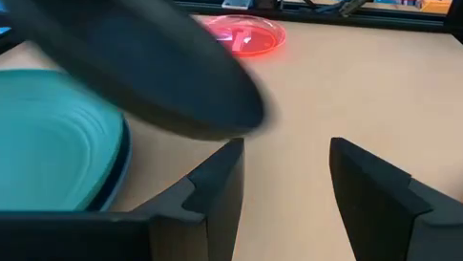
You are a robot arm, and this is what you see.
In the direction the gripper is pointing, how far off is the green plate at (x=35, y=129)?
Answer:
It's 171 mm.
gripper has to go right for the green plate? (yes/no)
Answer:
No
